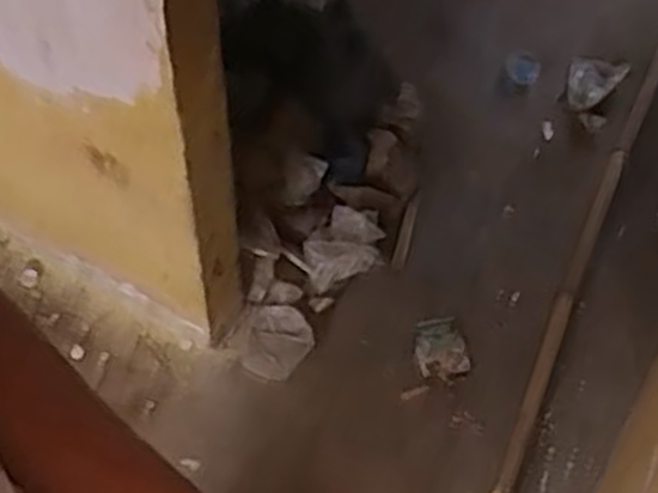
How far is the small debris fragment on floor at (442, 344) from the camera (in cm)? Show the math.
Endpoints: (444, 316), (444, 381)
Actual size ≈ 12.0 cm
Size in pixels = 381 − 316 = 65 px
Focal length ≈ 910 px
Depth = focal length × actual size ÷ size in pixels = 910 × 12.0 ÷ 65 = 168.0 cm
